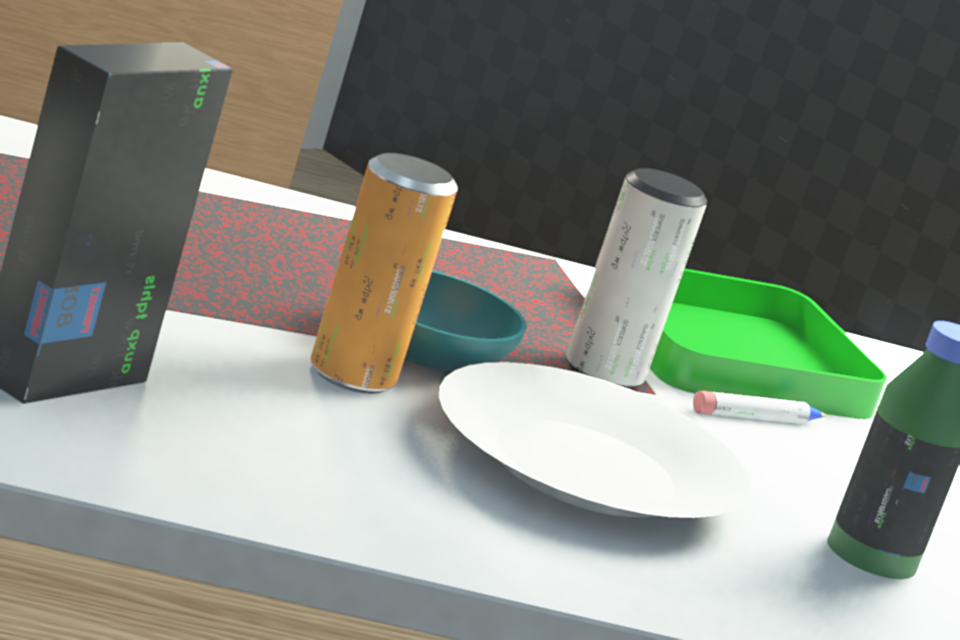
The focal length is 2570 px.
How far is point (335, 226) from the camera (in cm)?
176.4
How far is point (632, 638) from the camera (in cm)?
131.9
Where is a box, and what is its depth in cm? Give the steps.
Pixel: (104, 215)
Edge pixels: (59, 397), (148, 43)
Apparent size = sqrt((148 - 59)^2 + (397 - 43)^2) = 365 px
True size ≈ 19.4 cm
Distance = focal length * true size / apparent size = 2570 * 19.4 / 365 = 136.6 cm
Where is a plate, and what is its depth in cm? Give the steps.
Pixel: (594, 442)
Edge pixels: (440, 393), (748, 496)
Apparent size = sqrt((748 - 440)^2 + (496 - 393)^2) = 325 px
True size ≈ 18.7 cm
Distance = focal length * true size / apparent size = 2570 * 18.7 / 325 = 147.9 cm
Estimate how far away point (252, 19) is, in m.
3.043
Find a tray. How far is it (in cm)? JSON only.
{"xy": [763, 338], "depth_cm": 180.8}
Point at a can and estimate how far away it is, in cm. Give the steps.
Pixel: (383, 273)
Edge pixels: (348, 389), (418, 158)
Apparent size = sqrt((418 - 348)^2 + (389 - 158)^2) = 241 px
True size ≈ 14.0 cm
Distance = focal length * true size / apparent size = 2570 * 14.0 / 241 = 149.3 cm
